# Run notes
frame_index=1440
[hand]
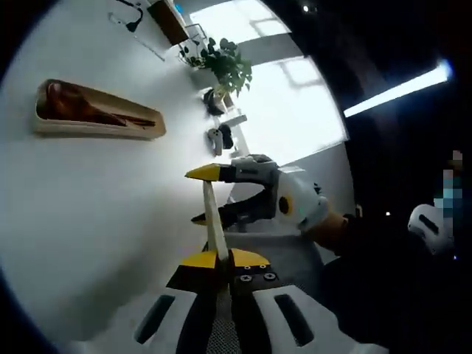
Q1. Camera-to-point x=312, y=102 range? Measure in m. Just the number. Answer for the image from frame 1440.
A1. 2.28

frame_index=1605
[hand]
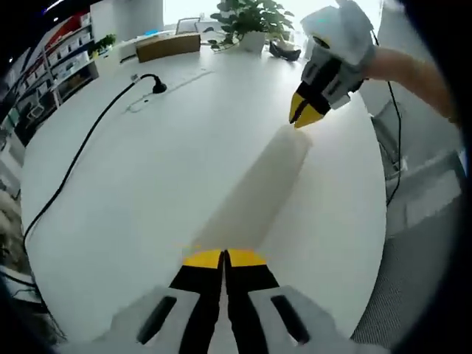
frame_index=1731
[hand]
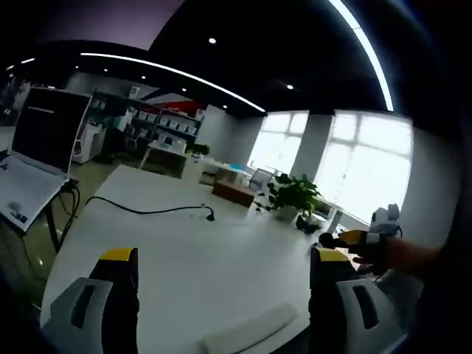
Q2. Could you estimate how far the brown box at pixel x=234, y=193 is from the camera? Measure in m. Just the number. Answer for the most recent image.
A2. 1.11

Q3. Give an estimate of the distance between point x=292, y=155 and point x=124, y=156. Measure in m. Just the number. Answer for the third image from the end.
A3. 2.68

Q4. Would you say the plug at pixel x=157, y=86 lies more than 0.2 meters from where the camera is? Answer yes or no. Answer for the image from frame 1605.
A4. Yes.

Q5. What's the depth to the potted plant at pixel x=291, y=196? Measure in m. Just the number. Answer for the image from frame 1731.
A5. 1.05

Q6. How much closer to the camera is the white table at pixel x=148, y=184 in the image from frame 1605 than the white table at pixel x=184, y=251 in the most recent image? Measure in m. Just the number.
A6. 0.23

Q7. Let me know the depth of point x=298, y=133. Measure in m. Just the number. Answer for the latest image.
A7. 3.35

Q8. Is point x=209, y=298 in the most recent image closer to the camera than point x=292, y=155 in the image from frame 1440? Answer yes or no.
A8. Yes.

